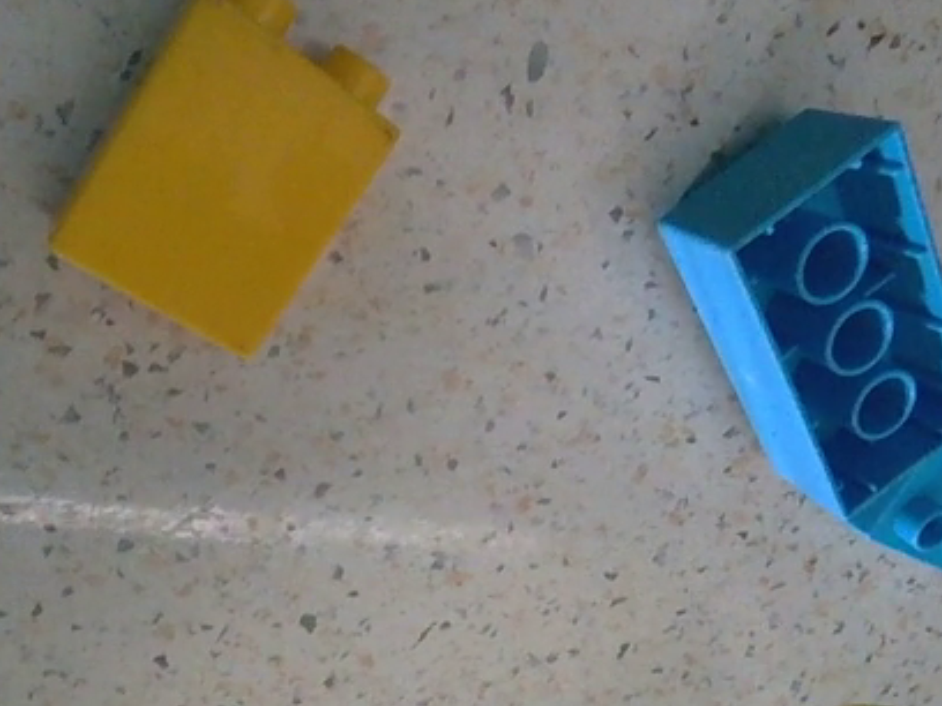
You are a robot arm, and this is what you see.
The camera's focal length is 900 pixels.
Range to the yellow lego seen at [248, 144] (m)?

Looks like 0.115 m.

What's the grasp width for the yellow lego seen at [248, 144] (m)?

About 0.031 m across.

